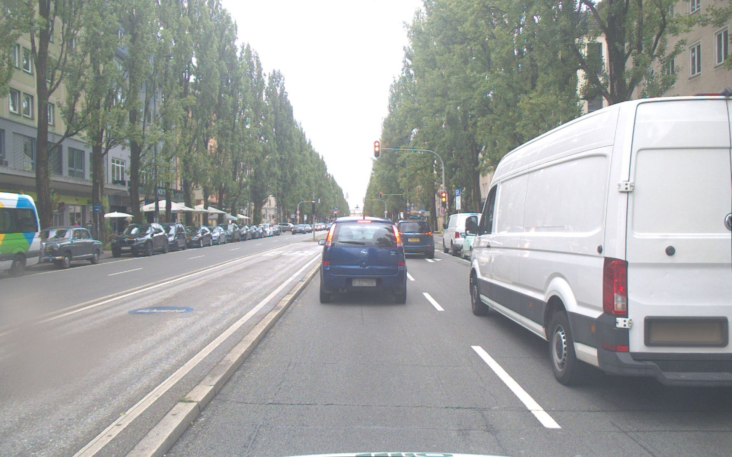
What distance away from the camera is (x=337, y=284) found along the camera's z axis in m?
11.4

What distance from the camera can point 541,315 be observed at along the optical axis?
6751mm

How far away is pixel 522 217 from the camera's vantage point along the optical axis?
7649 mm

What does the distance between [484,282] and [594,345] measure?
471 cm

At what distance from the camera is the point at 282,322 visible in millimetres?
9379

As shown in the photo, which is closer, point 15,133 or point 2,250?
point 2,250

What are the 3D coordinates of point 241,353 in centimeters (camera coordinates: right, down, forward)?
(-141, 133, 663)

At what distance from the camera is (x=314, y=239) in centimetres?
5084

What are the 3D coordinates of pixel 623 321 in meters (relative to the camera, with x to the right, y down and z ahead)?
(1.97, 0.72, 4.83)

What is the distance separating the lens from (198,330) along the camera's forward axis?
8.04 m

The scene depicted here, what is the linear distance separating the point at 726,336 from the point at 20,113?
4479cm

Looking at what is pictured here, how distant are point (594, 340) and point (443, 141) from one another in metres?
48.1

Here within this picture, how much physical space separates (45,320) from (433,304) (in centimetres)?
643

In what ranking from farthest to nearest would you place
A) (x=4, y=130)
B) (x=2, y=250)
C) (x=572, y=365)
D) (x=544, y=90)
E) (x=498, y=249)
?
(x=4, y=130) → (x=544, y=90) → (x=2, y=250) → (x=498, y=249) → (x=572, y=365)

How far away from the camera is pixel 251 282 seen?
14342 millimetres

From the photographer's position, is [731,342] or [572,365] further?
[572,365]

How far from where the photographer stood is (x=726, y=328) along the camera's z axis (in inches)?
189

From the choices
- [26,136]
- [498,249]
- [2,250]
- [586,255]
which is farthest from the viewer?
[26,136]

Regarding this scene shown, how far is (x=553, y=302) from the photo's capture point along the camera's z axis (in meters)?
6.38

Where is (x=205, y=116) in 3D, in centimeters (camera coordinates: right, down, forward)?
(-1637, -1013, 6047)

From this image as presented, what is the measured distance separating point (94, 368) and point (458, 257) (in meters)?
22.1

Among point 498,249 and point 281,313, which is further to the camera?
point 281,313

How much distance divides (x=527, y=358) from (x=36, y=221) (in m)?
18.9
